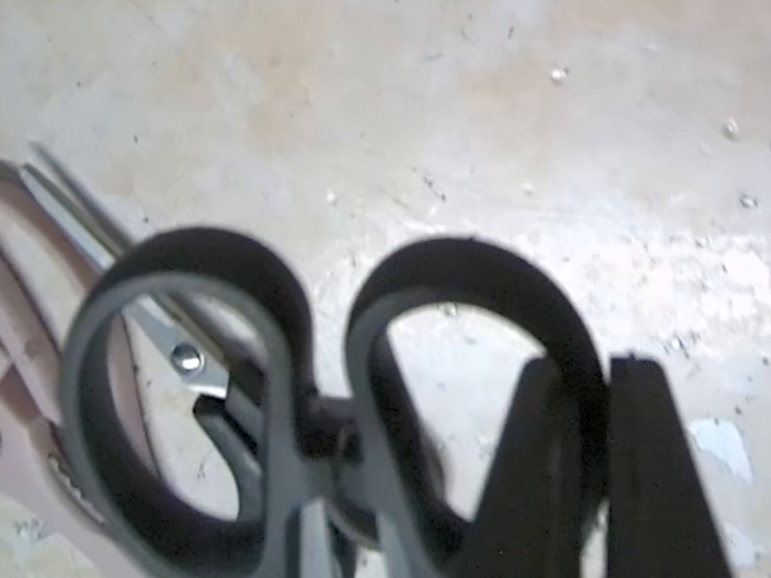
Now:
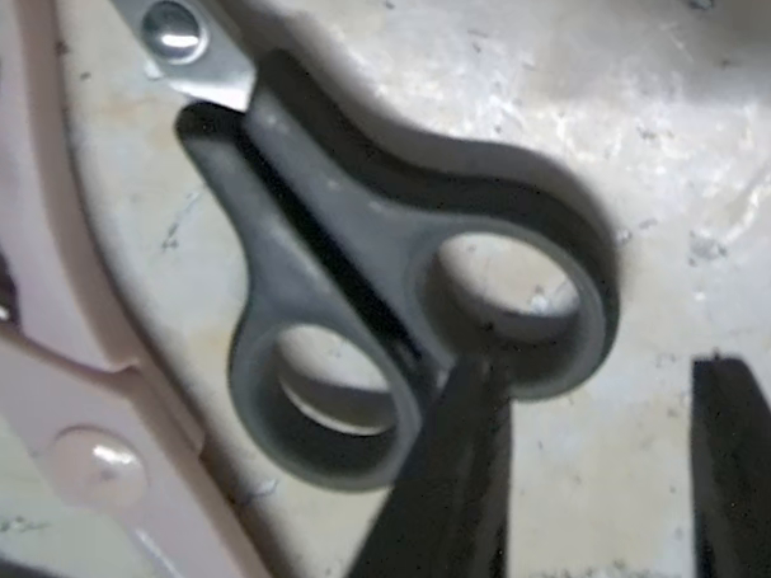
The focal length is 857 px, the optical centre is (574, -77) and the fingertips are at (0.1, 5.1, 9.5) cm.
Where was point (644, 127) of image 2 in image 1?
[437, 381]
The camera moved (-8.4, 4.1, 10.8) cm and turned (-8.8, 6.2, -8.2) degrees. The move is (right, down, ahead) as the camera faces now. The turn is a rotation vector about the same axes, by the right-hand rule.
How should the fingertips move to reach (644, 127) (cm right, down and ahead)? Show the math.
Same point in image 1: (437, 381)
Lens distortion: small
With the camera's turn undone = (437, 381) rotated by (8.8, -6.2, 8.2) degrees = (299, 204)
Parallax in x = 299 − 644 = -345 px
Pixels from centre = 299 − 574 = -275 px
Depth = (focal length × move right − pixels from centre × move ahead) / parallax = (857 × (-8.4) − (-275) × 10.8) / (-345) = (-7198.8 − (-2970)) / (-345) = -4228.8 / (-345) = 12.3 cm
Right of the camera ≈ 1.0 cm
Down from the camera ≈ 2.7 cm
From the fingertips = (right, down, depth) − fingertips = (1.0, 2.7, 12.3) − (0.1, 5.1, 9.5) = (0.9, -2.4, 2.8) cm
Between the fingers? no
